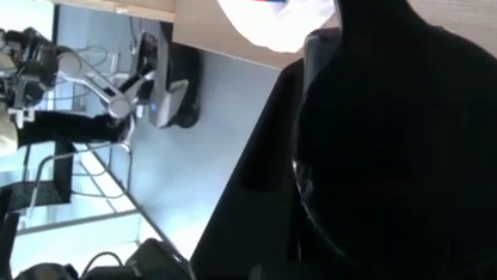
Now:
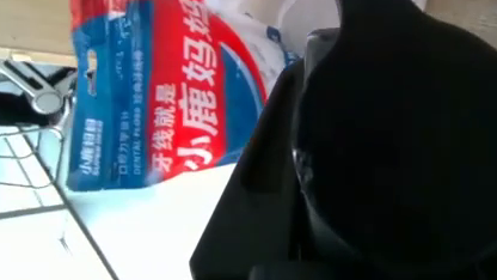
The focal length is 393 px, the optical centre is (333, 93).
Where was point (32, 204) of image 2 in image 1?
[108, 210]
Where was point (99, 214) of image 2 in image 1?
[167, 212]
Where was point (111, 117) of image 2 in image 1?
out of view
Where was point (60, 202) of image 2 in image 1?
[132, 208]
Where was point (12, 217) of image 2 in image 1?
[94, 221]
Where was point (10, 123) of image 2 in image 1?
[87, 141]
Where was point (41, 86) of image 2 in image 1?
[114, 94]
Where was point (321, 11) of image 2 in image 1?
out of view
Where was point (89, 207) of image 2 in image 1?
[158, 207]
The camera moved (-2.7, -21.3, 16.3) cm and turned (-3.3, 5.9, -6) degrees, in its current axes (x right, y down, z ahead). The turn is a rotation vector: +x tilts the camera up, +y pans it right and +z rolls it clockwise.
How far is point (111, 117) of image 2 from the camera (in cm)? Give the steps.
Match in image 1: out of view, so can't triangulate
Depth by eye ≈ 25.6 cm
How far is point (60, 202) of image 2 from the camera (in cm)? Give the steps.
Match in image 1: (132, 208)
Lens distortion: small
Without the rotation = (132, 208) rotated by (3.3, -5.9, 6) degrees = (71, 165)
Disparity in y = 165 − 202 = -37 px
Pixels from centre = 165 − 93 = 72 px
Depth = (focal length × move down − pixels from centre × move ahead) ÷ disparity = (393 × (-21.3) − 72 × 16.3) ÷ (-37) = (-8370.9 − 1173.6) ÷ (-37) = -9544.5 ÷ (-37) = 258.0 cm
